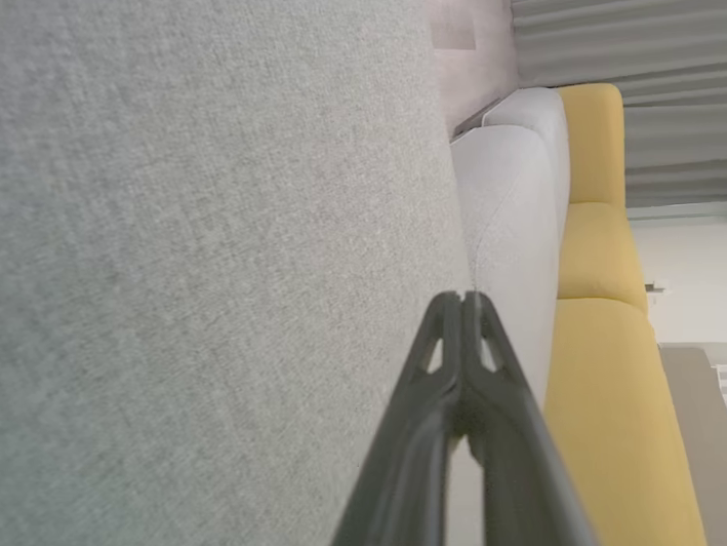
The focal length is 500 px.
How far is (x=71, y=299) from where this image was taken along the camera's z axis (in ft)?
0.398

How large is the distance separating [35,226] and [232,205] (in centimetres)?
5.5

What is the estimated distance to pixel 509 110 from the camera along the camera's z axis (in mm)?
1769

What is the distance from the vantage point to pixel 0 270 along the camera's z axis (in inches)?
4.33

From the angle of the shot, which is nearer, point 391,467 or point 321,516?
point 391,467

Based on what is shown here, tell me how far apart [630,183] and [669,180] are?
0.871 feet

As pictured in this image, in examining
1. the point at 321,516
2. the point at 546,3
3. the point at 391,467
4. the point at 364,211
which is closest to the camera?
the point at 391,467

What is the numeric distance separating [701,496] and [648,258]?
1.689 m

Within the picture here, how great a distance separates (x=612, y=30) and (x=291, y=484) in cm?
368.0

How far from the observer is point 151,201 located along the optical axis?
0.137m

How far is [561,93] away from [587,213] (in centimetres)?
69.1

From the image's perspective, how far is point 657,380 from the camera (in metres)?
1.235

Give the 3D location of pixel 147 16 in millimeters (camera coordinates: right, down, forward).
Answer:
(-55, -65, 138)

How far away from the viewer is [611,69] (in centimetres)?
311.1

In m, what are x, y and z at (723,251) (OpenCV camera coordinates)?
(1.953, -0.114, 2.437)

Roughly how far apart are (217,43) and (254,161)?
36 millimetres

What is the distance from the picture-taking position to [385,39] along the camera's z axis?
0.889 feet

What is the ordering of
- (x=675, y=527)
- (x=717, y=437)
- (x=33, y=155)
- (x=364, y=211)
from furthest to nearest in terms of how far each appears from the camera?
(x=717, y=437), (x=675, y=527), (x=364, y=211), (x=33, y=155)

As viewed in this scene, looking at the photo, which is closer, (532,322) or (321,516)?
(321,516)

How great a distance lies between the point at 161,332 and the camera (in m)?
0.140

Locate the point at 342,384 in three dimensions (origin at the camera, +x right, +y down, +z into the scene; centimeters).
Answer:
(-0.8, 4.5, 20.9)

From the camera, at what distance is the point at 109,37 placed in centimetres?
12.8

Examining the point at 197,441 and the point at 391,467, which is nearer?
the point at 391,467
